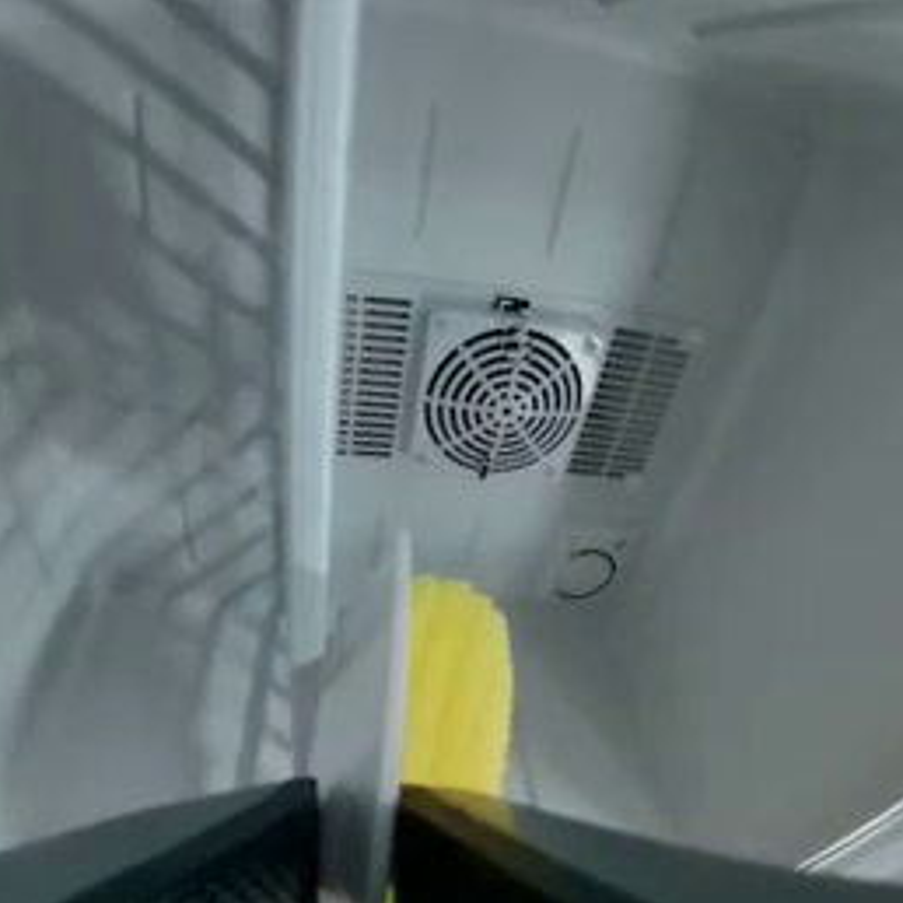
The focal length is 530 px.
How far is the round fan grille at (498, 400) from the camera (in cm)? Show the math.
Physical size: about 8.0 cm
Edges: (425, 419), (578, 381)
Size in pixels = sqrt((578 - 425)^2 + (419 - 381)^2) = 158 px
Depth = focal length * physical size / size in pixels = 530 * 8.0 / 158 = 26.8 cm
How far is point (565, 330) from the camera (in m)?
0.235
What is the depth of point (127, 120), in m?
0.167
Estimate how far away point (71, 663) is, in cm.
29.5
